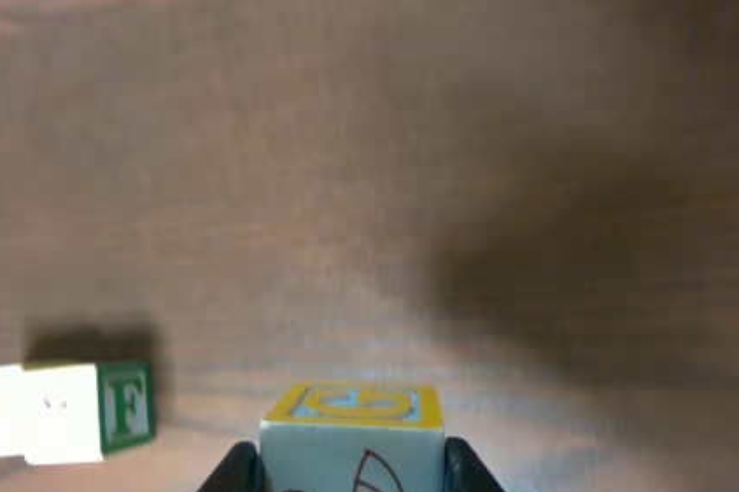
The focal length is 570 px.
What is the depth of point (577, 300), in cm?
17.4
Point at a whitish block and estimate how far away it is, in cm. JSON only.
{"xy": [53, 415], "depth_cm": 18.6}
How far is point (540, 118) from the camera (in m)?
0.182
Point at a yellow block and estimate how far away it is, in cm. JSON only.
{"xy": [349, 405], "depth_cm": 9.8}
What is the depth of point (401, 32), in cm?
19.8
